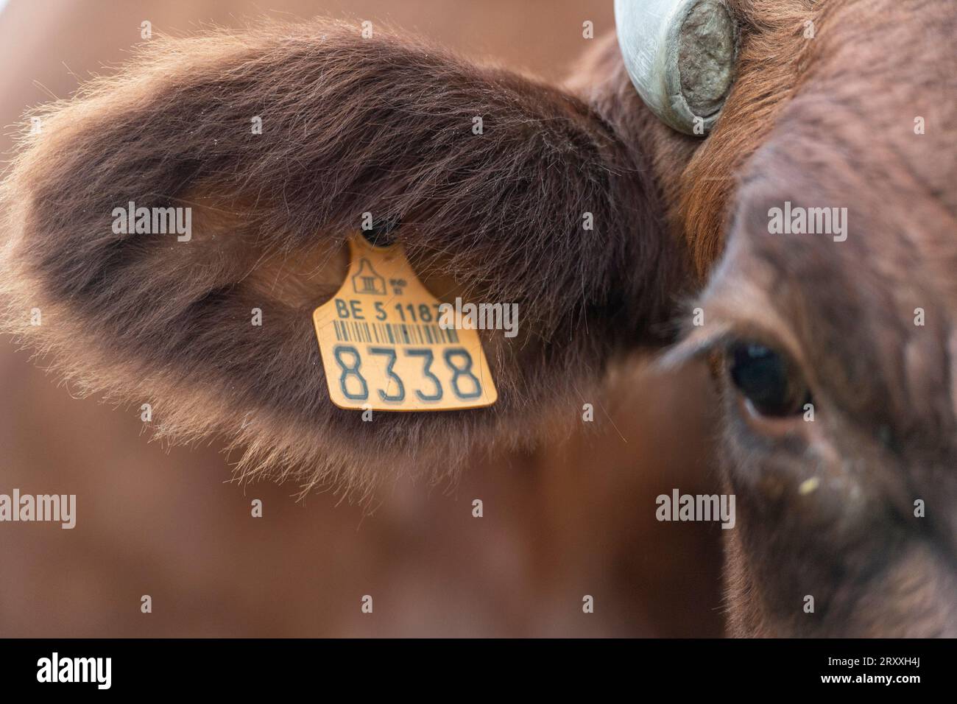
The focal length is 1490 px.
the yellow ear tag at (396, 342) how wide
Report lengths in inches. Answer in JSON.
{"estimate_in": 2.4}

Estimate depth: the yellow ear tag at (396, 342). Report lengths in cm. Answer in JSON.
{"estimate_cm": 48.8}

